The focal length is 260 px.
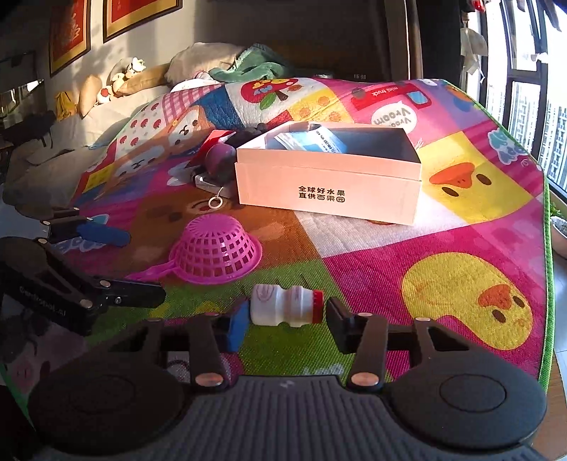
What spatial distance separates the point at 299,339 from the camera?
6.14 inches

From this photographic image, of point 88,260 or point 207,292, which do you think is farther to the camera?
point 88,260

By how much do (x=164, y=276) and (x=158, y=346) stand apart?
0.153 m

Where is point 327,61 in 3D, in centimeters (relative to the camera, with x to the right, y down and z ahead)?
(16.8, -74.1, 91.2)

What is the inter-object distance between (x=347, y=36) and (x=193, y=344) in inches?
47.99

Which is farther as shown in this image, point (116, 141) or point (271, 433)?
point (116, 141)

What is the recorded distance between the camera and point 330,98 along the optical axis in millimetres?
458

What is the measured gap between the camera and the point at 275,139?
13.01 inches

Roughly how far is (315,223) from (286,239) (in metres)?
0.040

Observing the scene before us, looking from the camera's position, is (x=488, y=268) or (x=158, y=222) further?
(x=158, y=222)

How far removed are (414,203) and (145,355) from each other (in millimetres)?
257

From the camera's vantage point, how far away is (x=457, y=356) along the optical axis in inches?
2.23

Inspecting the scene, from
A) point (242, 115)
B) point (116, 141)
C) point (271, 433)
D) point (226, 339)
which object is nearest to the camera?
point (271, 433)

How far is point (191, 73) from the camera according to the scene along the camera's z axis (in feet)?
3.198

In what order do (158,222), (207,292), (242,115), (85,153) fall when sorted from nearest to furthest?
(207,292) → (158,222) → (242,115) → (85,153)

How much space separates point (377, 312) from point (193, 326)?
0.132 meters

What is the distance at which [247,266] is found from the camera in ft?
0.699

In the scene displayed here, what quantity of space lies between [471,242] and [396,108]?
1.038 ft

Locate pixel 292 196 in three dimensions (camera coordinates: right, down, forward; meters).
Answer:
(0.005, -0.047, 0.283)

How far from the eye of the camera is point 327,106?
1.509 feet

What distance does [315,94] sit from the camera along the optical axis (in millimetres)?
470

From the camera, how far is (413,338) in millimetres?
77

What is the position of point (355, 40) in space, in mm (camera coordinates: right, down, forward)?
(288, -832, 851)
